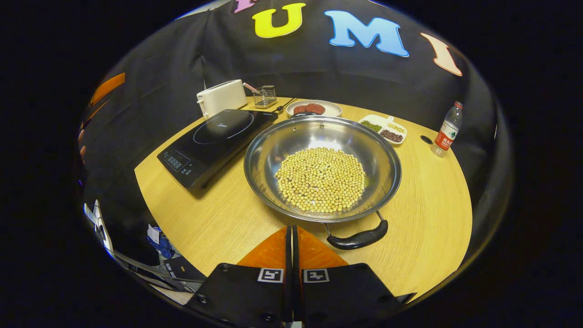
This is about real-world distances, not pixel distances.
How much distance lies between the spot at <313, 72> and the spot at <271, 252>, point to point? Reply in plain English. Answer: It's about 76.4 cm.
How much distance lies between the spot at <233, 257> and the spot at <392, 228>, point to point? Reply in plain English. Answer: It's about 26.7 cm.
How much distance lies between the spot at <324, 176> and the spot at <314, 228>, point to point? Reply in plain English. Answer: It's about 11.4 cm.
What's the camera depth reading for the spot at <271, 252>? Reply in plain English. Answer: Roughly 9.4 cm from the viewpoint.
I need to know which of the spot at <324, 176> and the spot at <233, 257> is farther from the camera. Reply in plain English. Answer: The more distant is the spot at <324, 176>.
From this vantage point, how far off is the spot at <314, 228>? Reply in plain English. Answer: I'd estimate 21.3 cm.
